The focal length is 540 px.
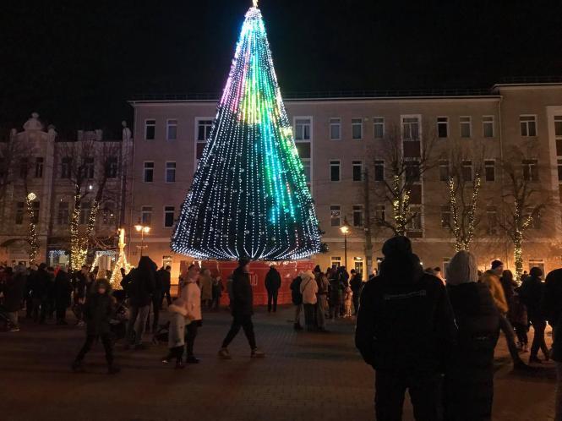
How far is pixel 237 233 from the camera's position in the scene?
2198cm

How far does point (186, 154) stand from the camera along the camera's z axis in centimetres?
4359

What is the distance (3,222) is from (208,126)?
1874cm

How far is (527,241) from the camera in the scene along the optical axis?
3981 centimetres

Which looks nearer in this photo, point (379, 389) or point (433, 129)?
point (379, 389)

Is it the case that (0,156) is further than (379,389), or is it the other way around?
(0,156)

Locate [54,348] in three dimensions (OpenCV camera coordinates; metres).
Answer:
(-4.92, 3.00, 11.66)

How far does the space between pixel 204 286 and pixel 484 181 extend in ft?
90.9

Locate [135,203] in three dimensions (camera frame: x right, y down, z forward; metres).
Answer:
(-11.73, -0.58, 43.34)

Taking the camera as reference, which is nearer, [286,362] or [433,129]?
[286,362]

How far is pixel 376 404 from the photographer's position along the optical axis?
392 cm

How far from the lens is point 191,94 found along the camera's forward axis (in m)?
44.5

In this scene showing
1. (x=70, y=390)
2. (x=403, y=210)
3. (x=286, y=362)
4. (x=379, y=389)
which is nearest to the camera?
(x=379, y=389)

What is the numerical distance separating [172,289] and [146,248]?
4654mm

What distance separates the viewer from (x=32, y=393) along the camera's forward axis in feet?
24.9

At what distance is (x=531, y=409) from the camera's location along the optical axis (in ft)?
22.6

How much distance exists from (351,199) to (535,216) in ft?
44.4

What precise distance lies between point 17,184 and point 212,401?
43368mm

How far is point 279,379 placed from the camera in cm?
858

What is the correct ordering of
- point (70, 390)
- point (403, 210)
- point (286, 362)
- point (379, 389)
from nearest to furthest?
point (379, 389), point (70, 390), point (286, 362), point (403, 210)

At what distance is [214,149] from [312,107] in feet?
70.9

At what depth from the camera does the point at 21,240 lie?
44000mm

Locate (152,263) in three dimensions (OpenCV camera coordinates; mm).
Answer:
(-2822, 1160, 11797)
